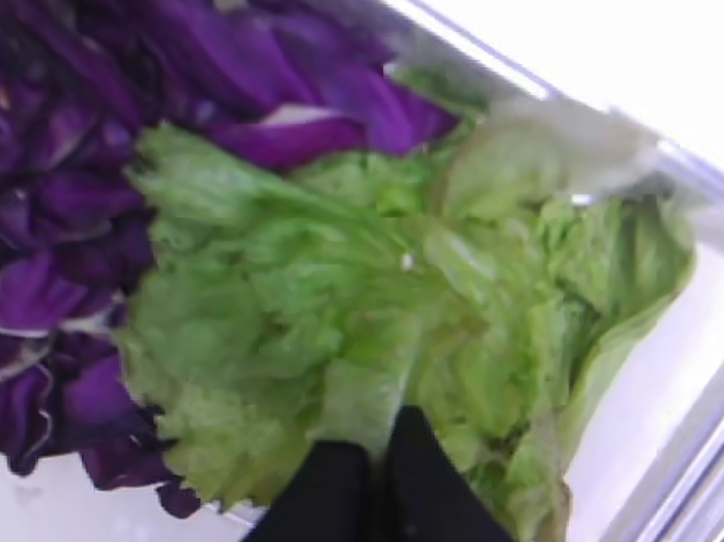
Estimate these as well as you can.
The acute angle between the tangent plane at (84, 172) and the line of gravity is 56°.
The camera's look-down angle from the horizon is 75°.
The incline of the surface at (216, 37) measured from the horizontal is 8°.
